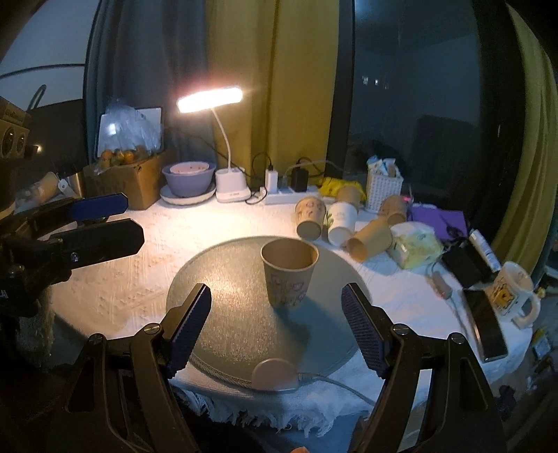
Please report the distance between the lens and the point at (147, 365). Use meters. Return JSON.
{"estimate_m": 0.052}
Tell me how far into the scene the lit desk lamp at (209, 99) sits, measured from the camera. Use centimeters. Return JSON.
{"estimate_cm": 39.9}
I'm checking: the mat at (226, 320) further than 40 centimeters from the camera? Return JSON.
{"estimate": false}
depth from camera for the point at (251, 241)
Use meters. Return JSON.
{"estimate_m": 0.432}
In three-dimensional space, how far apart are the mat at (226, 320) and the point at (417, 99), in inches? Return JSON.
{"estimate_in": 34.9}
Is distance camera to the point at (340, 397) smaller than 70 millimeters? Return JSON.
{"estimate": false}
